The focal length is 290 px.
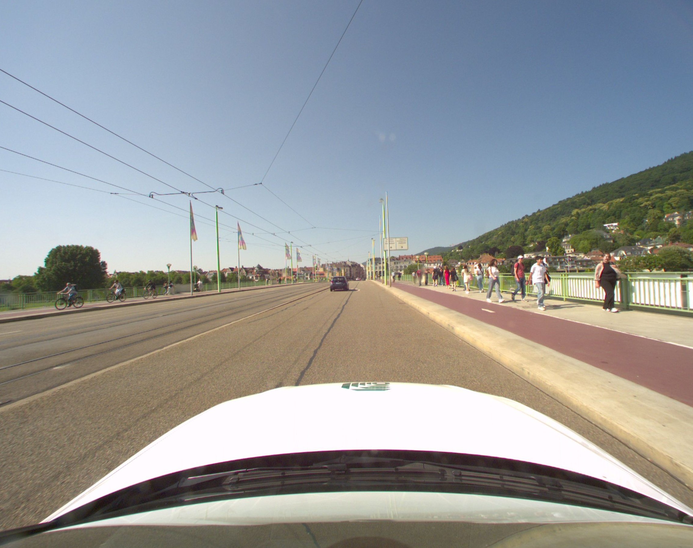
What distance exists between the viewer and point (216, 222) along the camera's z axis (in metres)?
37.6

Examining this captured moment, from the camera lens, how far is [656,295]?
23.7 ft

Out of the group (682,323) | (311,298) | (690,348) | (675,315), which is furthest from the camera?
(311,298)

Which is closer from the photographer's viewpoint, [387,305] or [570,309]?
[570,309]

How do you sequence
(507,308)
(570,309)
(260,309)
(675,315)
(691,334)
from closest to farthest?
1. (691,334)
2. (675,315)
3. (570,309)
4. (507,308)
5. (260,309)

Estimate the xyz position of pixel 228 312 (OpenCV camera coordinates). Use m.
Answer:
(-5.00, 1.61, 12.86)

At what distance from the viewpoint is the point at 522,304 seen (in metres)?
10.0

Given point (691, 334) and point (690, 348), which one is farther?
point (691, 334)

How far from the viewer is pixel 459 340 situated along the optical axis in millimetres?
6326

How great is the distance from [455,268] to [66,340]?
18202 millimetres

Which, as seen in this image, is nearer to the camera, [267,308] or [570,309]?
[570,309]

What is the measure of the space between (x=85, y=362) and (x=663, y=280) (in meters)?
13.0

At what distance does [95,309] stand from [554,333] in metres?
24.8

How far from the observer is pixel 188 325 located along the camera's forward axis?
9.55 m

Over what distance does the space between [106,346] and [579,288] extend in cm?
1398

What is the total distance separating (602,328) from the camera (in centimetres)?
582

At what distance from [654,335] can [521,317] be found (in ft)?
9.10

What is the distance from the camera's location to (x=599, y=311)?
25.1 ft

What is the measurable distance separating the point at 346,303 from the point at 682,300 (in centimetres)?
1190

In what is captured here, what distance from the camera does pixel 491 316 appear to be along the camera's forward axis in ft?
26.1

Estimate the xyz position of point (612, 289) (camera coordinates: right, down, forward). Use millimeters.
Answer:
(7416, 422, 7815)

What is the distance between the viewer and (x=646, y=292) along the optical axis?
746cm

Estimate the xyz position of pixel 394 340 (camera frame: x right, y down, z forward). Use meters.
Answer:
(1.09, 1.47, 6.57)
